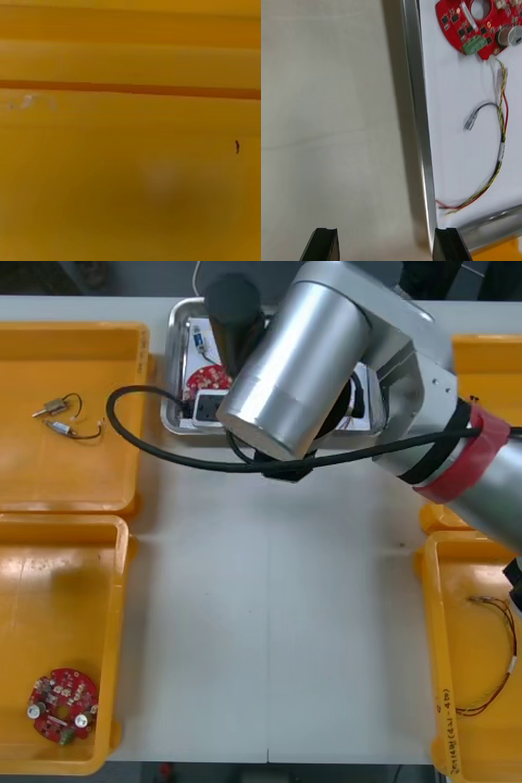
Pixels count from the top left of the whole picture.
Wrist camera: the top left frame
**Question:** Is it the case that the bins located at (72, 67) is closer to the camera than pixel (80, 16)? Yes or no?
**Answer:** Yes.

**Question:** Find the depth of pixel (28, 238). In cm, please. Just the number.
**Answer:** 27.1

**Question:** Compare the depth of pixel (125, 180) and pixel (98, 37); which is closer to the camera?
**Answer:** pixel (98, 37)

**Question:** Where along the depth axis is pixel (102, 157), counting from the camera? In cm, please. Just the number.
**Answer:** 26.5

